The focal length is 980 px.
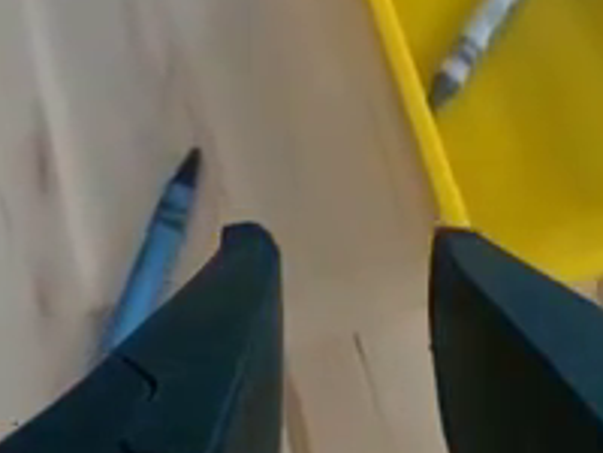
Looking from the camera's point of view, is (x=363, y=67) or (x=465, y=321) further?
(x=363, y=67)

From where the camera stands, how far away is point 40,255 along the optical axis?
0.268 meters

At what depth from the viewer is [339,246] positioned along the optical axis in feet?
0.892

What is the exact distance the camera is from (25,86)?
0.275 metres

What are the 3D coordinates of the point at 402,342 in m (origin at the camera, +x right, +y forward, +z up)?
(0.027, 0.269, -0.030)

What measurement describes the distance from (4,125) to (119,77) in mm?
35

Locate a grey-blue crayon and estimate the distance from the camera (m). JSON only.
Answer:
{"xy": [149, 258], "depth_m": 0.264}

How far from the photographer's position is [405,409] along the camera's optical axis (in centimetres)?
26.6

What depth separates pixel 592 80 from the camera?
277 millimetres

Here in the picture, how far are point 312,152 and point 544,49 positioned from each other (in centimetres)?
7.3

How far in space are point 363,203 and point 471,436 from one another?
18.2 cm

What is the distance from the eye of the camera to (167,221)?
266 mm

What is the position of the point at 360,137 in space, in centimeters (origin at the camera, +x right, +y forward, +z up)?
(1.6, 27.6, 2.6)

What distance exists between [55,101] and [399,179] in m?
0.100

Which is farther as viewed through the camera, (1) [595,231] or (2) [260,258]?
(1) [595,231]

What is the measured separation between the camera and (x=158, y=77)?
27.7 cm

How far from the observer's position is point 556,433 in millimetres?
74
